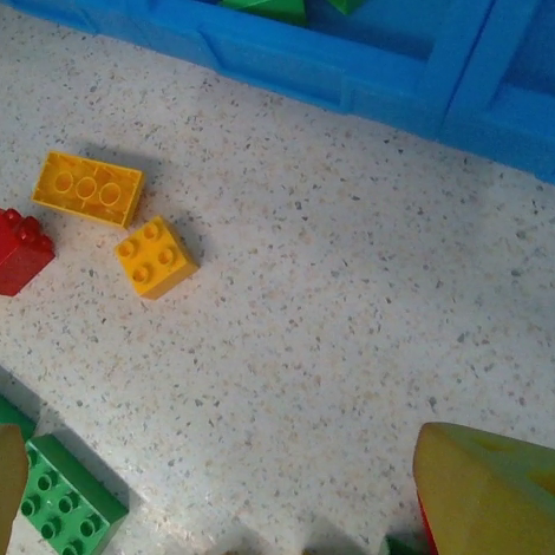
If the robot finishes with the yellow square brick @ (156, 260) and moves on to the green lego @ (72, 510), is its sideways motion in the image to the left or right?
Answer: Left.
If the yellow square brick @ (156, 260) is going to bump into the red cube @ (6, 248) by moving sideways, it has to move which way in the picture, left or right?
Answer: Left.
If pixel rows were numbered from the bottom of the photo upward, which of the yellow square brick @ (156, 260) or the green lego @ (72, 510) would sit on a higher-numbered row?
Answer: The yellow square brick.
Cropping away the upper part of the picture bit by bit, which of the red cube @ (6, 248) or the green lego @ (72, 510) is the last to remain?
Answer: The green lego.
